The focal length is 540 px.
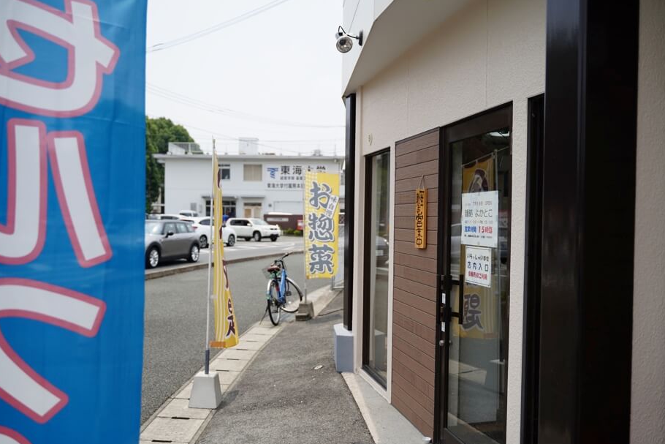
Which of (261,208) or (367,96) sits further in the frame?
(261,208)

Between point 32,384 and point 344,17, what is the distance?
19.8 ft

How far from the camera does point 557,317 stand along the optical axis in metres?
2.12

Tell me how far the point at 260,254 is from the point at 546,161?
2099 cm

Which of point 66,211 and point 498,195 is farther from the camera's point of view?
point 498,195

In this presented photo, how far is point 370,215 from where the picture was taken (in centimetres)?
629

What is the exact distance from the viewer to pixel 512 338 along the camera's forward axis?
126 inches

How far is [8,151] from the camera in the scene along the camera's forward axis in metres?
1.42

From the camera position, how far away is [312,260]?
1021cm

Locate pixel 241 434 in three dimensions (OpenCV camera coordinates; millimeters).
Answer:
(-771, 1801, 4537)

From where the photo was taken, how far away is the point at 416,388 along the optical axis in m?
4.51

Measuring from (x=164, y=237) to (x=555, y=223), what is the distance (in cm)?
1647

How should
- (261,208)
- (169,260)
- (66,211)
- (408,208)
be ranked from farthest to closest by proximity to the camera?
(261,208) → (169,260) → (408,208) → (66,211)

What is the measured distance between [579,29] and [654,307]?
42.7 inches

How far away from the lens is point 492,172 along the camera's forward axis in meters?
3.62

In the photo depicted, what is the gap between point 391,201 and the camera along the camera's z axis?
5312 mm

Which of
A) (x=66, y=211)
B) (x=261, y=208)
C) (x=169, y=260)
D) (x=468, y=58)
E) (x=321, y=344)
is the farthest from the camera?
(x=261, y=208)

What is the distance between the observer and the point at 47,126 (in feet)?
4.79

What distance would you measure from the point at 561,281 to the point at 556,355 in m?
0.30

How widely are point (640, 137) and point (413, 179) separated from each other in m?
2.66

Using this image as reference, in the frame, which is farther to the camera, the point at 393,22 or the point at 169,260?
the point at 169,260

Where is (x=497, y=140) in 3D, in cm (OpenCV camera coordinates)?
(107, -53, 355)

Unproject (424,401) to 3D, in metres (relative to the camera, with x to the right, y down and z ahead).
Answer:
(0.74, 1.45, 4.35)
